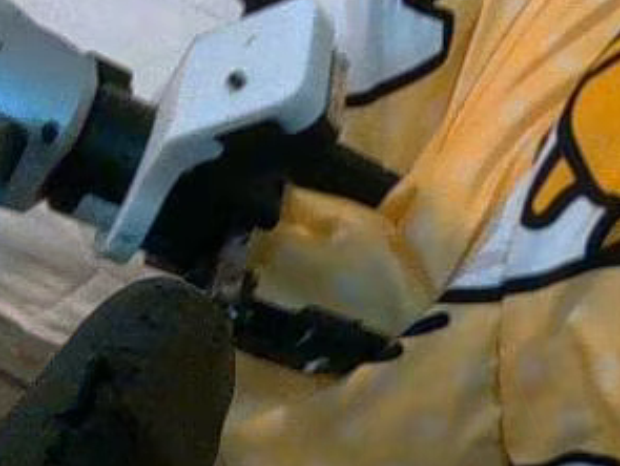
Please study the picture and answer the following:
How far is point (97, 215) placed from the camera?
0.295 metres

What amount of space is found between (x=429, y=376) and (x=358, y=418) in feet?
0.109

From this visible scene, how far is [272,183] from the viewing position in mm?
258

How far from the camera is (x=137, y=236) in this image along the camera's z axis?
260 millimetres

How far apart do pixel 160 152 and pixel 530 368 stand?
0.442 feet

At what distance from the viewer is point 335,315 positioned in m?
0.292

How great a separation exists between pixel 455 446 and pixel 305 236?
92 mm

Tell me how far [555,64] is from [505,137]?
36 mm

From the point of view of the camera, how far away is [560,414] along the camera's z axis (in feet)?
0.887

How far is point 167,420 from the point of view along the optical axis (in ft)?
0.270

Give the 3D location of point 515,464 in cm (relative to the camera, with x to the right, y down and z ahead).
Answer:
(7.3, 8.2, 29.0)

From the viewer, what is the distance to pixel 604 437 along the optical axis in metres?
0.262

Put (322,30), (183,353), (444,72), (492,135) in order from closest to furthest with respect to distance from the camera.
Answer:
(183,353), (322,30), (492,135), (444,72)

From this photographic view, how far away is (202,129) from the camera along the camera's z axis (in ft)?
0.768

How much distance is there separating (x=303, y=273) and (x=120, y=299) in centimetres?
20.8

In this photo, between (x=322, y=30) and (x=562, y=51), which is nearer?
(x=322, y=30)

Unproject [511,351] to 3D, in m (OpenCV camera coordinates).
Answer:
(0.067, 0.040, 0.275)

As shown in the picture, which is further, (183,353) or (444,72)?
(444,72)

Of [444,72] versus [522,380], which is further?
[444,72]

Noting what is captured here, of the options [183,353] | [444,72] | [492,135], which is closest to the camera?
[183,353]

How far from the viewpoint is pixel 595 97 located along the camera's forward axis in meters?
0.280

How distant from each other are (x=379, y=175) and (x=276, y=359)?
0.249 ft

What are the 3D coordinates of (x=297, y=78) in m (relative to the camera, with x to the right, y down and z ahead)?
(-0.003, -0.041, 0.228)
